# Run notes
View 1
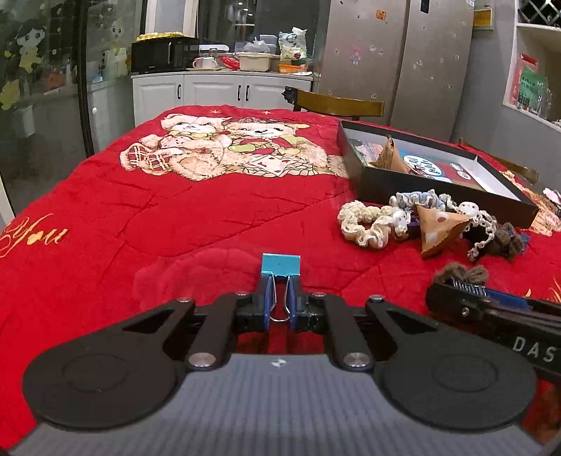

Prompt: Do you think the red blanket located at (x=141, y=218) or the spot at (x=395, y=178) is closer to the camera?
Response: red blanket located at (x=141, y=218)

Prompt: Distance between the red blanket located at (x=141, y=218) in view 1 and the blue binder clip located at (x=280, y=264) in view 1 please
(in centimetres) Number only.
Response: 14.1

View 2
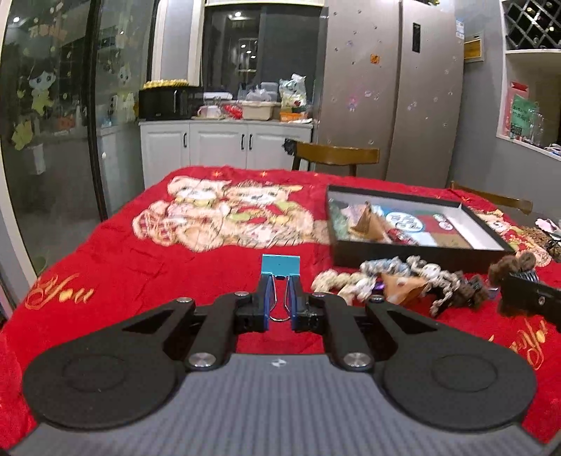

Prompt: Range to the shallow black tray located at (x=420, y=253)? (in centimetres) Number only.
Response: 31.4

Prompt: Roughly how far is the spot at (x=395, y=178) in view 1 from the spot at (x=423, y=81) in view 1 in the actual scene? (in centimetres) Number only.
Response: 143.4

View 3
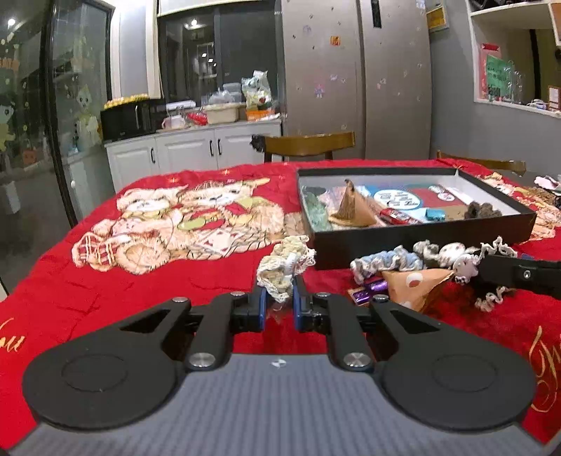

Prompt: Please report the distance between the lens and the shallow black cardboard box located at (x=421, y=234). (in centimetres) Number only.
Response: 23.0

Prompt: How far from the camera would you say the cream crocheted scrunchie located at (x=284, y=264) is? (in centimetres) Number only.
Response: 14.5

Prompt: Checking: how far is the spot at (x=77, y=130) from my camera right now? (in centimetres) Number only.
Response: 146.8

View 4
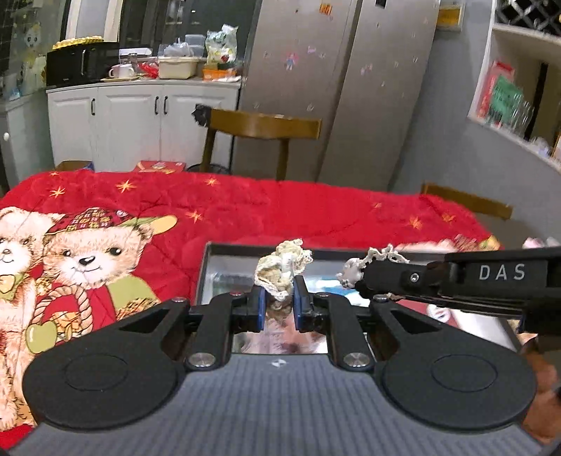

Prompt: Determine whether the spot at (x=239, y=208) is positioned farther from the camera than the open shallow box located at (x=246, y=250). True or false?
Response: True.

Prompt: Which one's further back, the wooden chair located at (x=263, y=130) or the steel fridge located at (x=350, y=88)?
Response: steel fridge

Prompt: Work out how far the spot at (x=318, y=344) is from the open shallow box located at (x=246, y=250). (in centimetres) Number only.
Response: 10.8

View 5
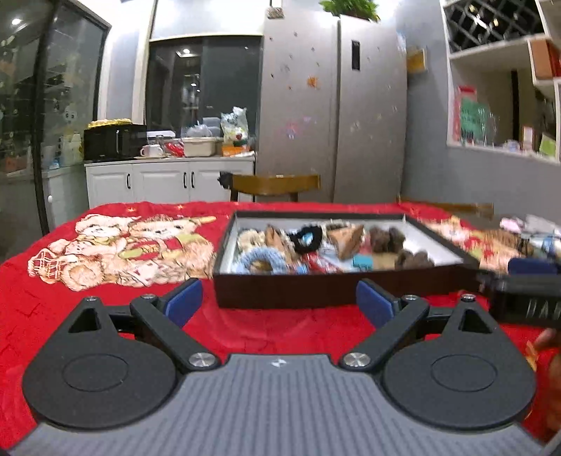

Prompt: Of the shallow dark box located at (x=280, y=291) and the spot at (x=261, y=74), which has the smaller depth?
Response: shallow dark box located at (x=280, y=291)

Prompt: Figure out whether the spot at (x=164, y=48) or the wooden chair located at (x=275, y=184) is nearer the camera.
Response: wooden chair located at (x=275, y=184)

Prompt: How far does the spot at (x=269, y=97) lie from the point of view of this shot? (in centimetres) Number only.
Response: 134.4

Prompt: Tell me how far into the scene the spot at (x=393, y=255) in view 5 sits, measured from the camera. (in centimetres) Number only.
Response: 36.8

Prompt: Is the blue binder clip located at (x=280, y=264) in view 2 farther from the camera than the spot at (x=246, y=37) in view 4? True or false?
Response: False.

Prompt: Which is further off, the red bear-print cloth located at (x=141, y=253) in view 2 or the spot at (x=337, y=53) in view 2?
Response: spot at (x=337, y=53) in view 2

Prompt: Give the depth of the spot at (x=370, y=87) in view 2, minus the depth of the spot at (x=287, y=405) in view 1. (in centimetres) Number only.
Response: 127.2

